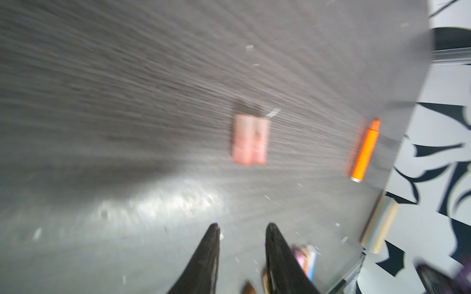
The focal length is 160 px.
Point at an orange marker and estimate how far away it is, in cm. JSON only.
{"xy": [372, 134], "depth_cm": 31.3}
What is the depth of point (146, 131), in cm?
9.6
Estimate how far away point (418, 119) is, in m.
0.590
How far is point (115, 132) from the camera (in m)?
0.088
